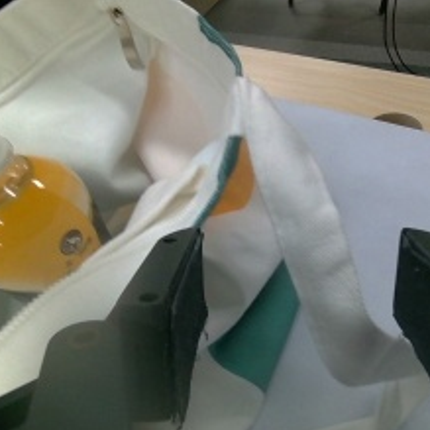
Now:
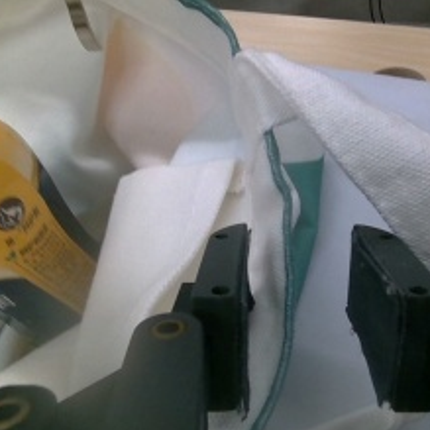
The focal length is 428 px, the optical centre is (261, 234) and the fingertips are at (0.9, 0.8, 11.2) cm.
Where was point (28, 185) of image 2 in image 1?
[85, 218]
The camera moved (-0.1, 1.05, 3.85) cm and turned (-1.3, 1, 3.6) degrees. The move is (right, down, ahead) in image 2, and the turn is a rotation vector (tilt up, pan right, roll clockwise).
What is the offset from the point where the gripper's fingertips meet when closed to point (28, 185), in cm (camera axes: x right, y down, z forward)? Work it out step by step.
Match in image 1: (85, 218)
Lens distortion: small
Without the rotation = (85, 218) rotated by (1.3, -1, -3.6) degrees = (75, 220)
Shift in x = 75 - 28 = 47 px
Pixels from centre = 75 - 261 = -186 px
Depth = (focal length * move right - pixels from centre * move ahead) / shift = (428 * (-0.1) - (-186) * 3.85) / 47 = (-42.8 - (-716.1)) / 47 = 673.3 / 47 = 14.3 cm
Right of the camera = (x - centre x) * depth / focal length = (28 - 261) * 14.3 / 428 = -7.8 cm
Down from the camera = (y - centre y) * depth / focal length = (185 - 234) * 14.3 / 428 = -1.6 cm
Offset = (right, down, depth) - fingertips = (-7.8, -1.6, 14.3) - (0.9, 0.8, 11.2) = (-8.7, -2.4, 3.1) cm
Between the fingers? no
